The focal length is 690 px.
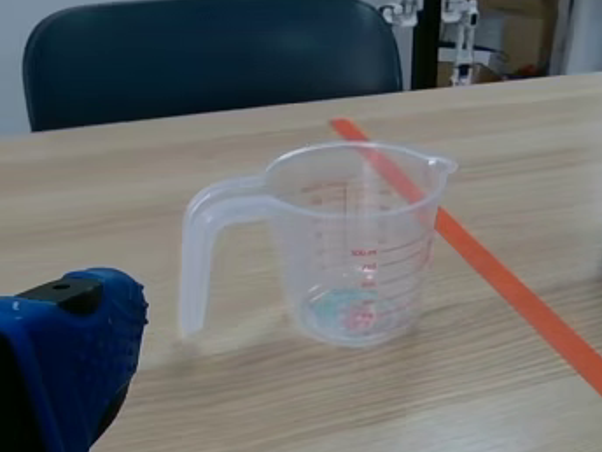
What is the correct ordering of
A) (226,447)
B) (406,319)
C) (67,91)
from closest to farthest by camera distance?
(226,447) → (406,319) → (67,91)

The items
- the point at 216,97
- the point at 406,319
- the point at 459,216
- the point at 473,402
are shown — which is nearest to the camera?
the point at 473,402

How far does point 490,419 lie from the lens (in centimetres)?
30.9

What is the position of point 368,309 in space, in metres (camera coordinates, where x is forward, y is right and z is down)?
(0.348, 0.034, 0.043)

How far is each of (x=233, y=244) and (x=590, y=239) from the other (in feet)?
0.800

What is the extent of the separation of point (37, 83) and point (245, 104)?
0.230m

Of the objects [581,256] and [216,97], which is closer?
[581,256]

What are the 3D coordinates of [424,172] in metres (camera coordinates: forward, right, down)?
(0.359, 0.064, -0.027)

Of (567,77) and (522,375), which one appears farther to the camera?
(567,77)

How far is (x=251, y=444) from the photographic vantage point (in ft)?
0.986

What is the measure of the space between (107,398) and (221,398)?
0.760 ft

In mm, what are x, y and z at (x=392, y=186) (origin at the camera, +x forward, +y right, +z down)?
(378, 50, -21)

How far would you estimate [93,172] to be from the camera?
1.911ft

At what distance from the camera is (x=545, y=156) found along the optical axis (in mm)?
597

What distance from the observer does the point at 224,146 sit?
63.1 cm

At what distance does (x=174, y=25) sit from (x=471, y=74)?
5.446 feet

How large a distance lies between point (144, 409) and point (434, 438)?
137mm

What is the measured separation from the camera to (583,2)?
8.049 ft

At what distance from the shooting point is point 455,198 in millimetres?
524

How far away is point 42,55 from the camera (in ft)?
2.543

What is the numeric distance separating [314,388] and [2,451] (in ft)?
0.851

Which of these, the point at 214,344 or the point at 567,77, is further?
the point at 567,77

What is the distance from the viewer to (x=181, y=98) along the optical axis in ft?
2.743
